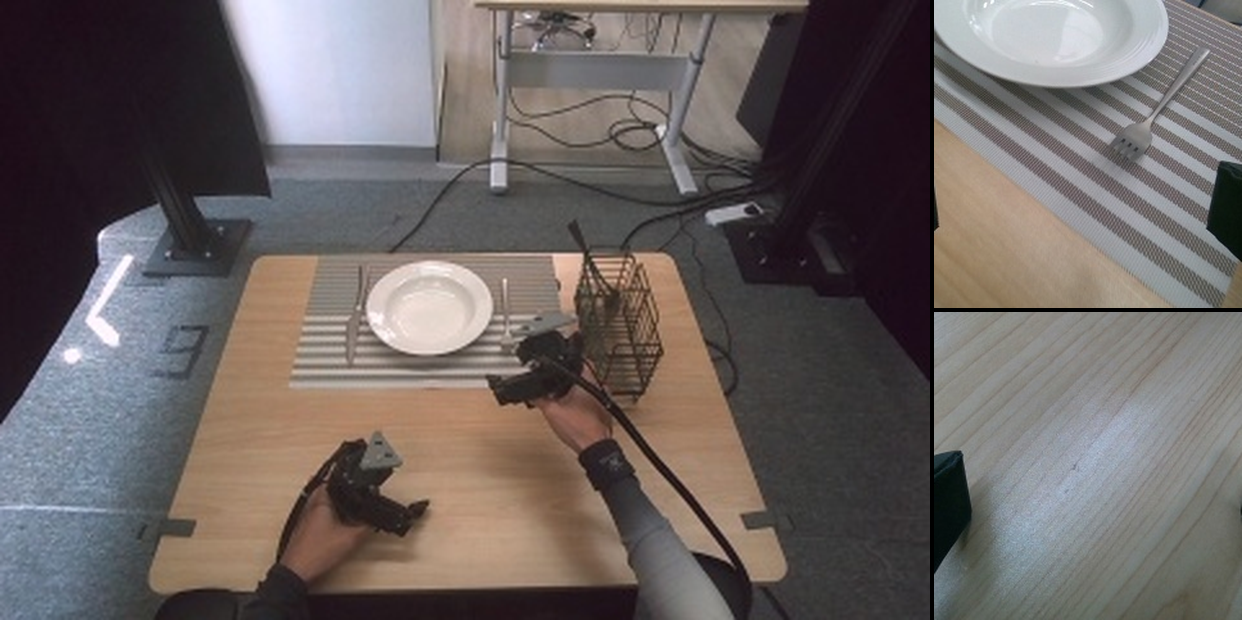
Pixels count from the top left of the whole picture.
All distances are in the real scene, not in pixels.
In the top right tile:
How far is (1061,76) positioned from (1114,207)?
102 mm

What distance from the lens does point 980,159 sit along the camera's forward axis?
194mm

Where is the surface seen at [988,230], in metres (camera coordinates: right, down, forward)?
(-0.063, 0.049, 0.171)

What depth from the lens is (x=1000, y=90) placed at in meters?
0.229

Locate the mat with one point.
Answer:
(1154,115)

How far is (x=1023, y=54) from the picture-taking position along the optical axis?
0.807 feet

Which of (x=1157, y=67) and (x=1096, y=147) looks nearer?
(x=1096, y=147)

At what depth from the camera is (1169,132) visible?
0.241 m

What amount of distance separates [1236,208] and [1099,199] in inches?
4.64

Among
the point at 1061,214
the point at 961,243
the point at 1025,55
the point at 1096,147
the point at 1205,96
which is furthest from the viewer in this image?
the point at 1205,96

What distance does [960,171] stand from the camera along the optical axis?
0.186 m

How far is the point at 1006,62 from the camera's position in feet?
0.677

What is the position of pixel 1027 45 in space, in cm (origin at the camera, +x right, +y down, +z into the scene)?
(-5.7, -10.1, 25.3)

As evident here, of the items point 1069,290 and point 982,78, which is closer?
point 1069,290

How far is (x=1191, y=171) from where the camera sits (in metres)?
0.225

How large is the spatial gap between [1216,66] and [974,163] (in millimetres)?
250

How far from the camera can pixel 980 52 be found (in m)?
0.207

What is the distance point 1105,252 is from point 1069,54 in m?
0.174
